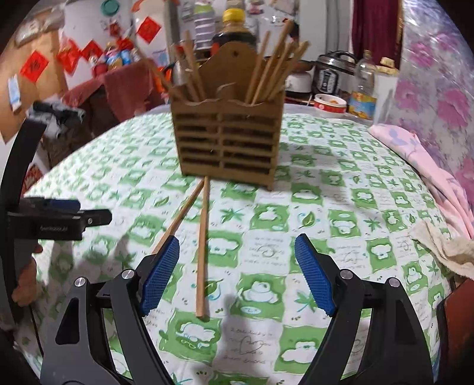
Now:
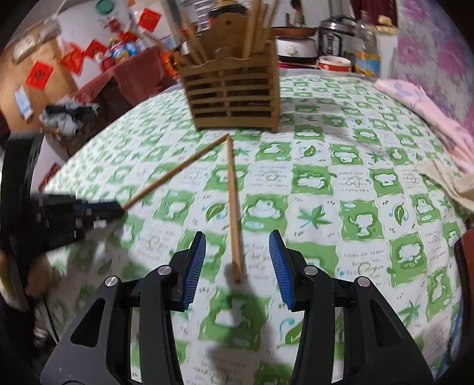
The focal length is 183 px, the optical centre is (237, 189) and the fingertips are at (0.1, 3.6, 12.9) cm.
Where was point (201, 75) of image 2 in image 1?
[196, 114]
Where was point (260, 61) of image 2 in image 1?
[267, 110]
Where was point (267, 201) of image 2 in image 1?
[263, 282]
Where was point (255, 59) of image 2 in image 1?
[262, 108]
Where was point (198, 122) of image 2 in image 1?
[186, 167]
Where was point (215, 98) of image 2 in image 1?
[209, 144]
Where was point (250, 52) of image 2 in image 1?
[257, 98]
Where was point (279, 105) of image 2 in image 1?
[277, 157]
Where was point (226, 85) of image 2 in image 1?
[223, 131]
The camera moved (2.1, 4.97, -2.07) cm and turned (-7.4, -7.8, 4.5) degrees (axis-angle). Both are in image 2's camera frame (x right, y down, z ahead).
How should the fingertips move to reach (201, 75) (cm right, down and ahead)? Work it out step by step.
Same point in image 1: (196, 114)
Lens distortion: too large to triangulate
Depth ≈ 22.6 cm
Right of the camera ≈ -5.4 cm
Down from the camera ≈ -16.8 cm
Offset = (right, down, depth) − fingertips = (-5.4, -16.8, 22.6) − (0.1, 3.6, 12.9) = (-5.5, -20.4, 9.7) cm
Between the fingers? no
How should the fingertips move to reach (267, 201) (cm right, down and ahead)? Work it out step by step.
Same point in image 1: (263, 282)
Lens distortion: too large to triangulate
Depth ≈ 17.1 cm
Right of the camera = (x − centre x) × depth ÷ focal length = (267 − 237) × 17.1 ÷ 183 = 2.8 cm
Down from the camera = (y − centre y) × depth ÷ focal length = (201 − 189) × 17.1 ÷ 183 = 1.1 cm
Offset = (right, down, depth) − fingertips = (2.8, 1.1, 17.1) − (0.1, 3.6, 12.9) = (2.7, -2.5, 4.2) cm
Between the fingers? no
